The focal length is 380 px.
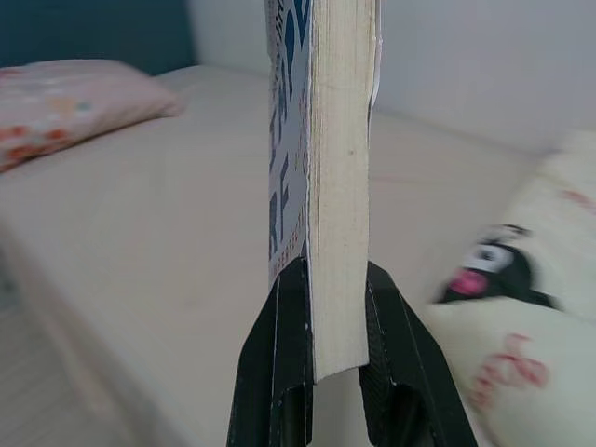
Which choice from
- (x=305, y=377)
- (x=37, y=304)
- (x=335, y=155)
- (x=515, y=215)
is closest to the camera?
(x=305, y=377)

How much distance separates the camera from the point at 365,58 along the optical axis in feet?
0.288

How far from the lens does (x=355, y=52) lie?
0.088 m

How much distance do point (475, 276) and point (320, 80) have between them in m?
0.452

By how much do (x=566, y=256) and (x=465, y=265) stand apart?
13.1 centimetres

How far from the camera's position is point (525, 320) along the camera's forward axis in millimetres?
353

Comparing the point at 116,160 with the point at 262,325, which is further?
the point at 116,160

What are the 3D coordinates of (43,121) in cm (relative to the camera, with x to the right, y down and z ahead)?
(-59.0, -22.4, 86.8)

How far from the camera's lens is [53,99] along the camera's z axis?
2.934ft

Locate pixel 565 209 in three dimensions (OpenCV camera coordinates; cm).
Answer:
(40.8, -1.5, 58.2)

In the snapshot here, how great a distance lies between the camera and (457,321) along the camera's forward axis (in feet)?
1.303

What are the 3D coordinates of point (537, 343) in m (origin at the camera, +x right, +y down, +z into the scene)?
(0.209, 0.109, 0.333)

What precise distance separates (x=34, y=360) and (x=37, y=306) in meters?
0.290

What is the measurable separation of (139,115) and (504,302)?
0.952 m

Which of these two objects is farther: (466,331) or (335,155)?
(466,331)

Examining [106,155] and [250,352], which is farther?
[106,155]

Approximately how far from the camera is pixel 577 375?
306 mm

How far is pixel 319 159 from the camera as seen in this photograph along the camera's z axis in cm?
8.4

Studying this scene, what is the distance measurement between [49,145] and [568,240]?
1.044 m

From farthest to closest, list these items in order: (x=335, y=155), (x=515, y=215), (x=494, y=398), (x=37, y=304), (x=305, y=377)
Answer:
1. (x=37, y=304)
2. (x=515, y=215)
3. (x=494, y=398)
4. (x=335, y=155)
5. (x=305, y=377)

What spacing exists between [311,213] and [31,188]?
0.932 meters

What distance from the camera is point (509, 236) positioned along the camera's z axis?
1.717 feet

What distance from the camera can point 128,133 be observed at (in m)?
0.966
